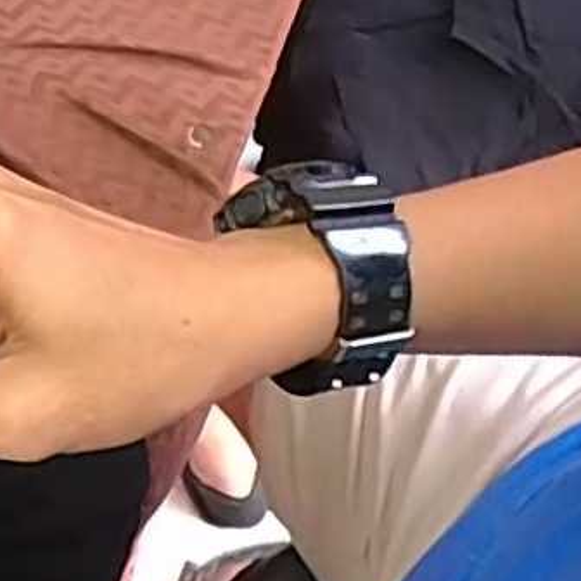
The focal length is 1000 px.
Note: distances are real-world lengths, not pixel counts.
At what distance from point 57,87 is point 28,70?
0.019m

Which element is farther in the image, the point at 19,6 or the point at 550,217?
the point at 19,6

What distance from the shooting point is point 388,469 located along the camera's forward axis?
53.1cm

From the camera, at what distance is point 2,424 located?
0.243m

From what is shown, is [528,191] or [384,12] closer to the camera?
[528,191]

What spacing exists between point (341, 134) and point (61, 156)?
23.7 cm

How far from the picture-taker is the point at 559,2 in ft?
2.308

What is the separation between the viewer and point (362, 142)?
0.655m

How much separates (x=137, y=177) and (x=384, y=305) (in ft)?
0.709

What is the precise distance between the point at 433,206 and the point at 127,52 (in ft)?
0.795

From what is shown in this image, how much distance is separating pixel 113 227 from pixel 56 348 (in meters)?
0.040

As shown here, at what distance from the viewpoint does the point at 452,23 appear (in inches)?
27.06

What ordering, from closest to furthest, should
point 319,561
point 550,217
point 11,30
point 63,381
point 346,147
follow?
point 63,381 → point 550,217 → point 11,30 → point 319,561 → point 346,147

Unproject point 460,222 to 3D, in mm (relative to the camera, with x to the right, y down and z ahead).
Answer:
(51, -21, 309)

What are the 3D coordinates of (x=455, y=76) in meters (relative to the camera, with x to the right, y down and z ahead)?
(0.110, -0.143, 0.674)

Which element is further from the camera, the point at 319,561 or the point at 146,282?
the point at 319,561

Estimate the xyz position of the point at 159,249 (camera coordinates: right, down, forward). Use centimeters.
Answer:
(-3.5, -1.1, 26.8)

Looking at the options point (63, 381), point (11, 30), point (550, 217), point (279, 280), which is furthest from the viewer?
point (11, 30)

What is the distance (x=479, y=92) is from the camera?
26.31 inches

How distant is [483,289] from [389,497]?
0.251 metres

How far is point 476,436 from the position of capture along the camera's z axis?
0.525 metres

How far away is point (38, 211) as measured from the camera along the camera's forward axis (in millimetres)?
245

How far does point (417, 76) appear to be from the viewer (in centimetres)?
67.8
